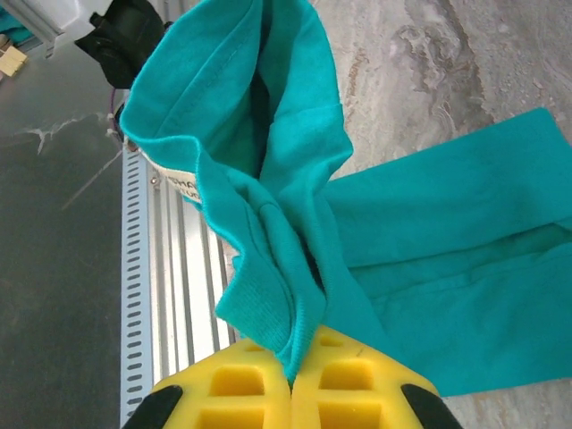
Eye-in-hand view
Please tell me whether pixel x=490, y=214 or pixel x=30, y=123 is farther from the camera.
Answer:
Between pixel x=490, y=214 and pixel x=30, y=123, the object deeper in the scene is pixel x=30, y=123.
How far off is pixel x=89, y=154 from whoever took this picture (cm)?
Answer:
The estimated depth of pixel x=89, y=154 from the camera is 51cm.
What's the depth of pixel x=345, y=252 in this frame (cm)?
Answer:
From the lens, pixel x=345, y=252 is about 33cm away.
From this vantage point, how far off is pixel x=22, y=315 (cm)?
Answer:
The depth of pixel x=22, y=315 is 44cm.
